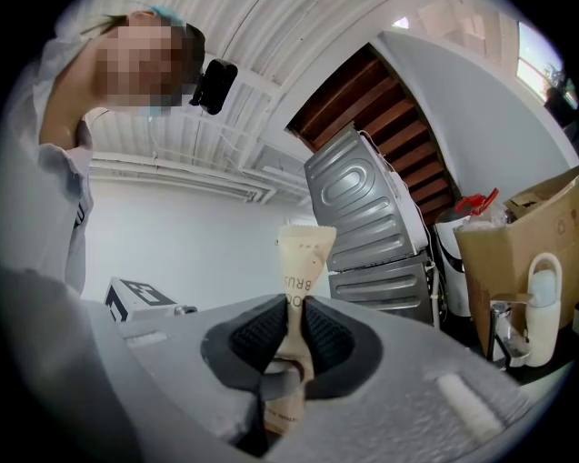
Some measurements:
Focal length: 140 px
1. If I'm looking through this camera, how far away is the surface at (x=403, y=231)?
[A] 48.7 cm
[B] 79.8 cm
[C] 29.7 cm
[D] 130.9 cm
[A]
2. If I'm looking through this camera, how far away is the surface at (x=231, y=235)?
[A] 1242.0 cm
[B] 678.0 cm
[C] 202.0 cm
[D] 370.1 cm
[C]
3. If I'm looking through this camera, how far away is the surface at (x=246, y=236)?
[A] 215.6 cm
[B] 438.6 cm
[A]
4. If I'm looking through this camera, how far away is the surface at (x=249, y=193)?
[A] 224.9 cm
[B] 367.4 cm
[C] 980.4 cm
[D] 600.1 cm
[A]
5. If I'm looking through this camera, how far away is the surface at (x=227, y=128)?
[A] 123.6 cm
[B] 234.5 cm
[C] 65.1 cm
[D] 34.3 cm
[A]
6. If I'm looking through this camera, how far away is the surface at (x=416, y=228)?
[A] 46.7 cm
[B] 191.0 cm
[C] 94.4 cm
[A]
